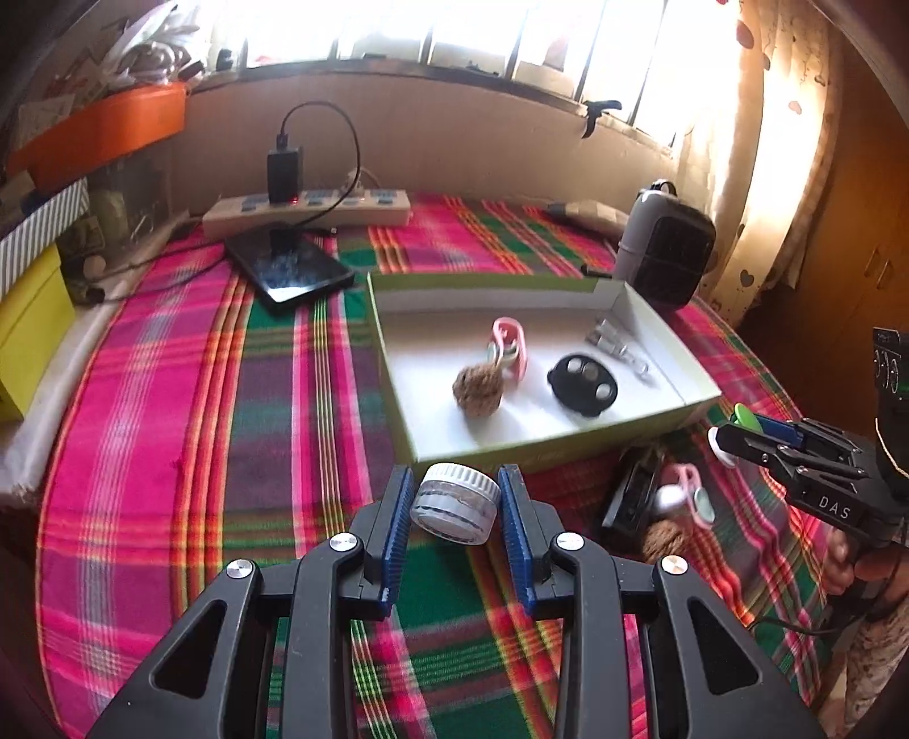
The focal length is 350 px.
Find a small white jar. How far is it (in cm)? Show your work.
Position in the image: (455, 503)
Edge pixels: (418, 489), (495, 516)
Apparent size = sqrt((495 - 418)**2 + (516 - 489)**2) = 82 px
Actual size ~ 2.6 cm
Distance from the camera = focal length * actual size / apparent size = 350 * 2.6 / 82 = 11.1 cm
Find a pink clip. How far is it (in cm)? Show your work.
Position in the image: (506, 342)
Edge pixels: (488, 348), (525, 348)
Apparent size = 525 - 488 = 37 px
Actual size ~ 2.5 cm
Distance from the camera = focal length * actual size / apparent size = 350 * 2.5 / 37 = 23.6 cm
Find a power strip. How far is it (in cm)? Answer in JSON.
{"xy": [228, 216], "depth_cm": 30.4}
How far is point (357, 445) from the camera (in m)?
0.175
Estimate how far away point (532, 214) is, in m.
0.520
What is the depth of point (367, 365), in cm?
21.5
